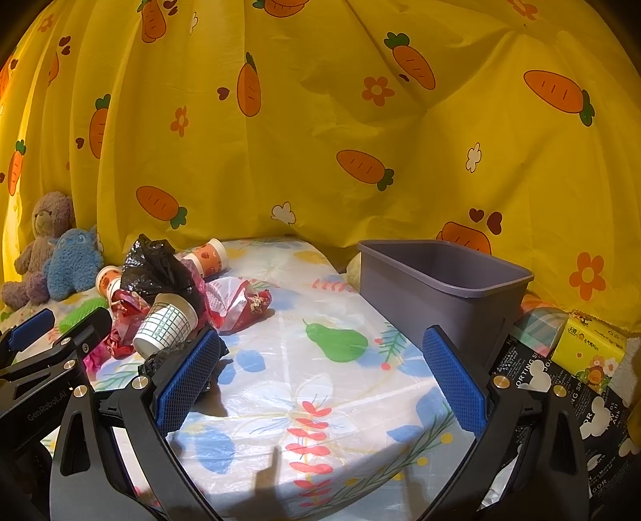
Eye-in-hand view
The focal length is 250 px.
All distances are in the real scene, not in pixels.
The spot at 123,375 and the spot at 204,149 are forty-nine centimetres apart.
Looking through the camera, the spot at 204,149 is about forty-nine centimetres away.
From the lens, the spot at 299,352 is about twenty-seven centimetres away.
